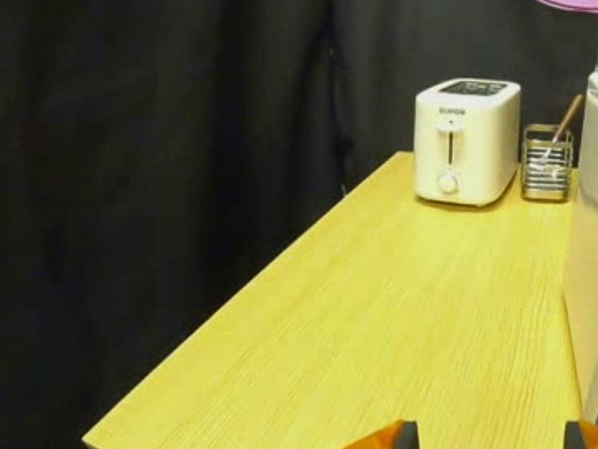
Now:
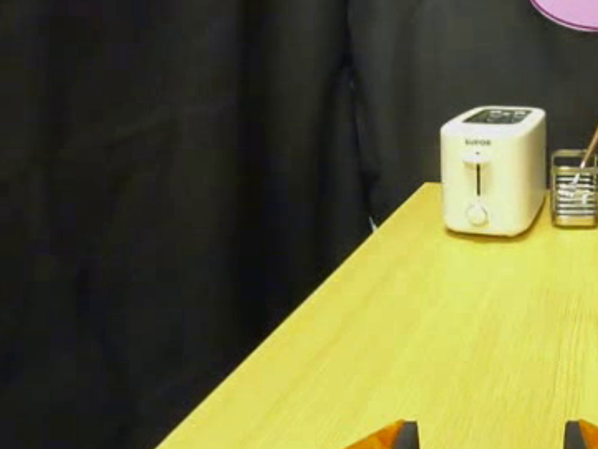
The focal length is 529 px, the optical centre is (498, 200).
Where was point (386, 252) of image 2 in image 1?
[356, 217]
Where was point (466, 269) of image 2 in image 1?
[433, 236]
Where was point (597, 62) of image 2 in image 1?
[575, 41]
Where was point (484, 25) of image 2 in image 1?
out of view
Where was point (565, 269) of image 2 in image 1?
[531, 241]
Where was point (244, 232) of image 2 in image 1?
[216, 195]
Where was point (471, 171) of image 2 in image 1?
[443, 139]
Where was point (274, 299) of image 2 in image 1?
[242, 263]
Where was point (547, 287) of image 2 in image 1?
[513, 257]
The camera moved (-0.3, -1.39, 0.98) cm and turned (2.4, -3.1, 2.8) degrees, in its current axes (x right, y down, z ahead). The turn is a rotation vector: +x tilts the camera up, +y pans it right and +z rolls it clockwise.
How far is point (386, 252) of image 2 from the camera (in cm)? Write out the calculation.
In image 1: (356, 217)
Lens distortion: too large to triangulate
Estimated depth ~ 69.7 cm
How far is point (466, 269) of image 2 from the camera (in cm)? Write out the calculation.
In image 1: (433, 236)
Lens distortion: too large to triangulate
Estimated depth ~ 65.7 cm
